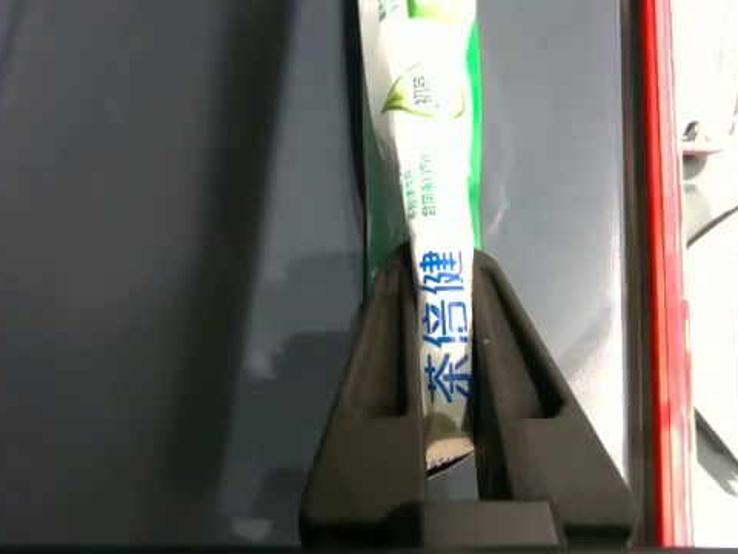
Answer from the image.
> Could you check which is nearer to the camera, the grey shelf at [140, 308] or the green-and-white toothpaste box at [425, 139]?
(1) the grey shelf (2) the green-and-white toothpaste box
(2) the green-and-white toothpaste box
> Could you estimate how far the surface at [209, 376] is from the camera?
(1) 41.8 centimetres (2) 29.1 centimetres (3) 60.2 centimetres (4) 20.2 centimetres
(4) 20.2 centimetres
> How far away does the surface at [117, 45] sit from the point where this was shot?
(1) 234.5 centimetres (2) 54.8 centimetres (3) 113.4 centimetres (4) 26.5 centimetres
(4) 26.5 centimetres
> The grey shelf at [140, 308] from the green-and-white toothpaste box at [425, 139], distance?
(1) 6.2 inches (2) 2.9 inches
(1) 6.2 inches
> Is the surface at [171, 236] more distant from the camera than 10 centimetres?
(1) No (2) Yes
(2) Yes
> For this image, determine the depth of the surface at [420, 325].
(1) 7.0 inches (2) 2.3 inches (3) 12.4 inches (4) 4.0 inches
(4) 4.0 inches
